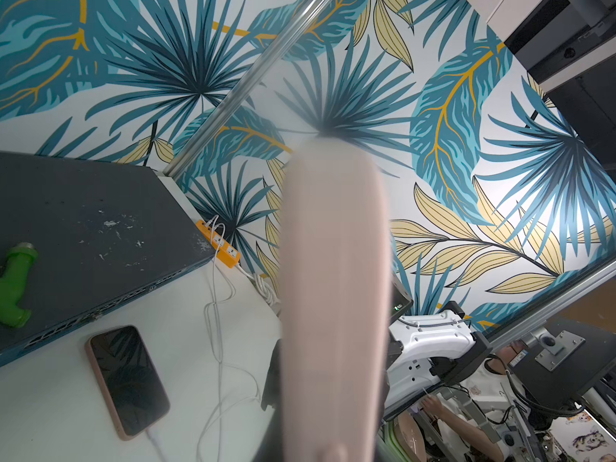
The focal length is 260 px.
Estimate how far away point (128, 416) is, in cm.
36.0
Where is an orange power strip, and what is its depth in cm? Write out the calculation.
Position in the image: (228, 254)
Edge pixels: (198, 228), (237, 263)
Size in pixels = sqrt((237 - 198)**2 + (263 - 228)**2) = 52 px
Actual size ~ 14.6 cm
Depth = focal length * actual size / size in pixels = 260 * 14.6 / 52 = 73.0 cm
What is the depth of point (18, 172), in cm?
41.0
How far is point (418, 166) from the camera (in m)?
0.737
